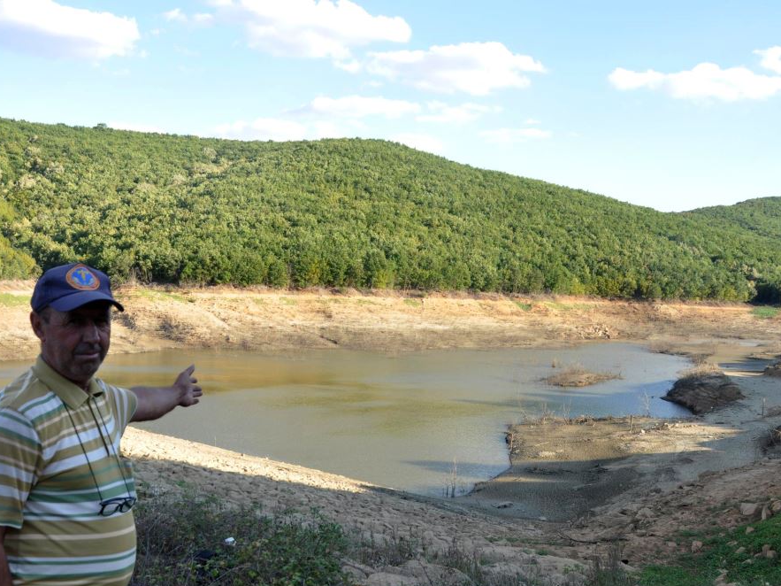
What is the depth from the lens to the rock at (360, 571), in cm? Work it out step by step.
Edges: (342, 565), (371, 576)
Real span across the line of sight ≈ 24.6 cm
Span in the image = √((371 - 342)² + (576 - 565)²) = 31 px
Focal length ≈ 720 px
Distance = focal length · real span / span in the image = 720 · 24.6 / 31 = 571.4 cm
